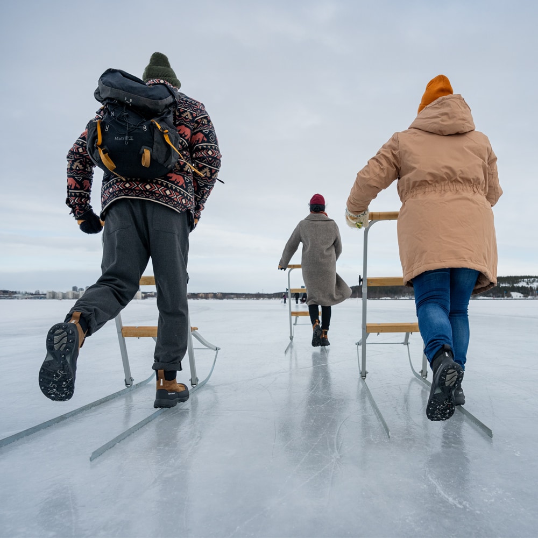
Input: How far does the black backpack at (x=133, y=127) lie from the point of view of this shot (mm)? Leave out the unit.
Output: 1998
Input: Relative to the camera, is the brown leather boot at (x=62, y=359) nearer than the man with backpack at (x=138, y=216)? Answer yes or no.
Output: yes
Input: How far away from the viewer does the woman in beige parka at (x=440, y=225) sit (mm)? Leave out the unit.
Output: 2065
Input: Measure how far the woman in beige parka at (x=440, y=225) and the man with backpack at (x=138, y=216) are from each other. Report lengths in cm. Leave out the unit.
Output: 140.7
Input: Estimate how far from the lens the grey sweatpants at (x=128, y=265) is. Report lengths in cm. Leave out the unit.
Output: 215.7
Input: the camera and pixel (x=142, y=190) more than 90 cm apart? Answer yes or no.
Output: yes
